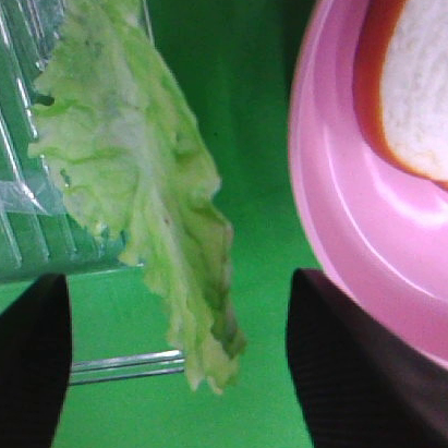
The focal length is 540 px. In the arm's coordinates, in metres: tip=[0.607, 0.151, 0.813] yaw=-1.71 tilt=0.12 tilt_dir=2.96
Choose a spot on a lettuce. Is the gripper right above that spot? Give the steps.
Lettuce: at (130, 172)
Spot straight below the gripper: (175, 155)
Error right in the picture: about -0.015 m
Error up in the picture: about -0.002 m
Picture right, in the arm's axes = (cos(yaw), sin(yaw)) = (cos(-1.71), sin(-1.71)) = (-0.139, -0.990)
Picture up, in the arm's axes = (-sin(yaw), cos(yaw)) = (0.990, -0.139)
Move = error right * picture right + error up * picture up = -0.015 * (-0.139, -0.990) + (-0.002) * (0.990, -0.139) = (0.000, 0.015) m
Goal = tip + move = (0.607, 0.151) + (0.000, 0.015) = (0.607, 0.166) m
Distance to move = sqrt(0.000^2 + 0.015^2) = 0.015 m
Lined up (within 0.02 m)? 0.015 < 0.02, so yes
